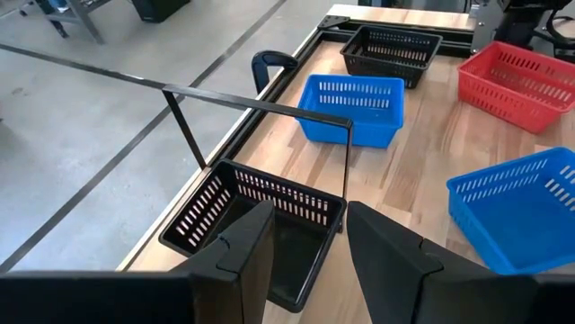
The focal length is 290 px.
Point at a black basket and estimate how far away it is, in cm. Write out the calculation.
Location: (408, 52)
Opposite edges: (343, 47), (430, 63)
Span in pixels = √((430 − 343)² + (63 − 47)²) = 88 px
Real span ≈ 17.3 cm
Distance from the camera = focal length × real span ÷ span in pixels = 290 × 17.3 ÷ 88 = 57.0 cm
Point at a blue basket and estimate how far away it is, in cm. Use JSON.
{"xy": [512, 199], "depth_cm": 36.4}
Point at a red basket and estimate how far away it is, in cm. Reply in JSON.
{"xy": [516, 82], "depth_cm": 49.2}
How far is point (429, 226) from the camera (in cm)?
36.0
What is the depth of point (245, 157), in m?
0.474
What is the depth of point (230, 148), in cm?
46.7
